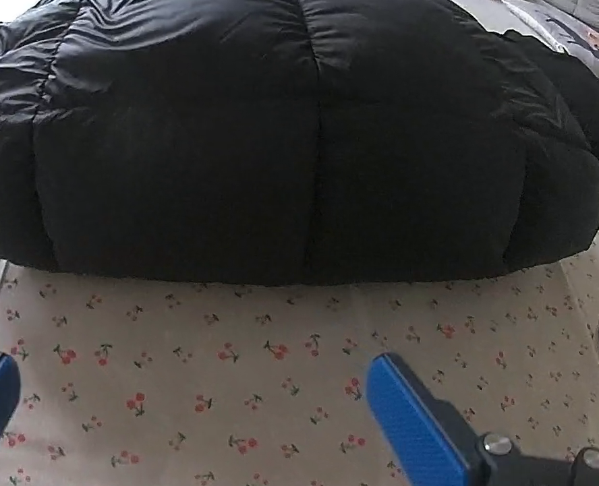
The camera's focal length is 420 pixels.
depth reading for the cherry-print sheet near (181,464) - 230 mm
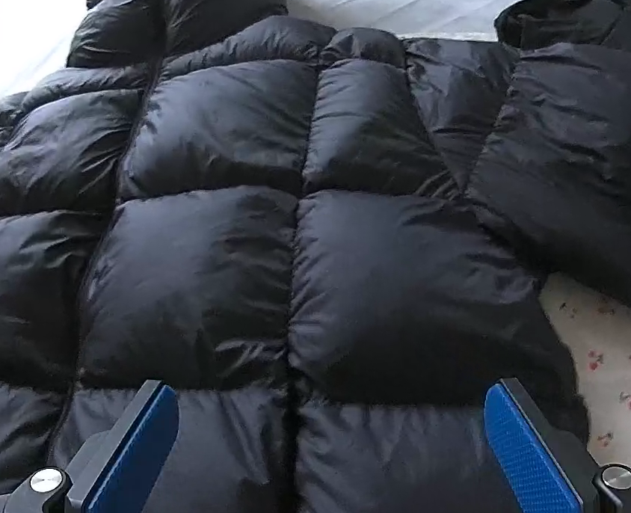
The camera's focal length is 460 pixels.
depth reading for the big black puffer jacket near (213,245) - 253 mm
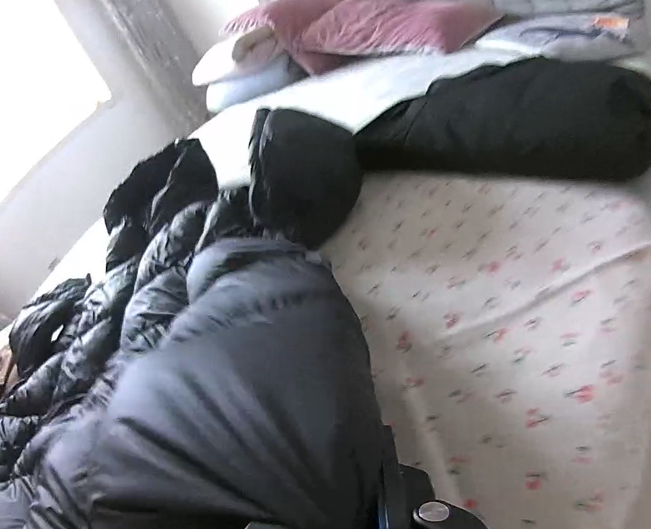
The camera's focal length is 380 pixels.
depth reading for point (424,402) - 268 mm
